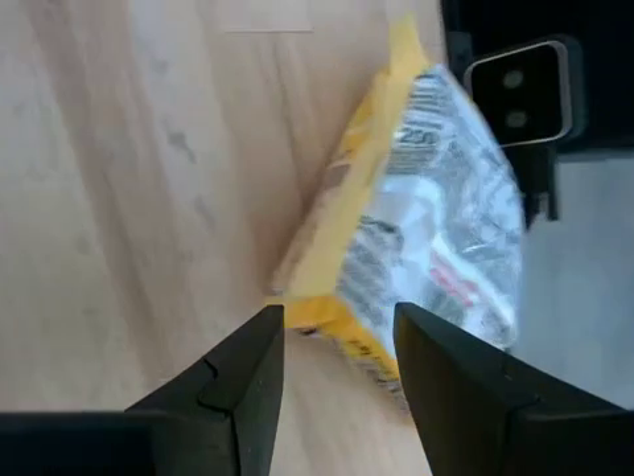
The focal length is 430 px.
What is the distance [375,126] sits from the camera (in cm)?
14.2

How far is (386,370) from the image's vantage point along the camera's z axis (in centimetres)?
15.0

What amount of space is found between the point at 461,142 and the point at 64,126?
0.401ft

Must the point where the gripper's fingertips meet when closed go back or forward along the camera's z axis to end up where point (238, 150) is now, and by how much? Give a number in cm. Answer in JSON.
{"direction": "forward", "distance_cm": 2.7}

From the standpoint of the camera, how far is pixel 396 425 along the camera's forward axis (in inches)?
7.78

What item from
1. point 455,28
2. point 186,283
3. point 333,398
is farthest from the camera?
point 455,28

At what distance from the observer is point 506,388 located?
64 mm

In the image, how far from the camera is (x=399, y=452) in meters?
0.200

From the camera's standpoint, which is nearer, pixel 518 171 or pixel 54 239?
pixel 54 239

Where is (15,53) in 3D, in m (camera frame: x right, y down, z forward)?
(-0.070, -0.043, 0.095)

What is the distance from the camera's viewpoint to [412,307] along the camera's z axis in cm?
10.3

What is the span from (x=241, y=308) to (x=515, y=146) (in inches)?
5.83

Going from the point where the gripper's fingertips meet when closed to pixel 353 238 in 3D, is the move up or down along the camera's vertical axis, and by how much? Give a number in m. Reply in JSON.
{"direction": "up", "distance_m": 0.020}

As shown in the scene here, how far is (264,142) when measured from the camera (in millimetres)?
144

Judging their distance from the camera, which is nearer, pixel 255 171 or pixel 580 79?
pixel 255 171

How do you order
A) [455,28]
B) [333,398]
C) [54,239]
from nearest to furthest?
[54,239] < [333,398] < [455,28]

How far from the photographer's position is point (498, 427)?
62 mm

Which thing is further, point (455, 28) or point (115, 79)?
point (455, 28)

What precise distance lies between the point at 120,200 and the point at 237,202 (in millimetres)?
37

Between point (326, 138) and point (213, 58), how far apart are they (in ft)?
0.169

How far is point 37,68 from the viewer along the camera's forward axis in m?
0.098

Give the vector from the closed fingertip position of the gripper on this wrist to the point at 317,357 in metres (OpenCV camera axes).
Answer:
(-0.005, 0.025, 0.053)

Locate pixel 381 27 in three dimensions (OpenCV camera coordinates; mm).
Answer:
(27, -90, 184)

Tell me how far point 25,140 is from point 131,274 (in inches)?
1.62

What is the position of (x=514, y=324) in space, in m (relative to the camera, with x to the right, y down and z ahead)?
(0.084, 0.037, 0.185)

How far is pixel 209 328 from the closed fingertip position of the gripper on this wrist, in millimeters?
45
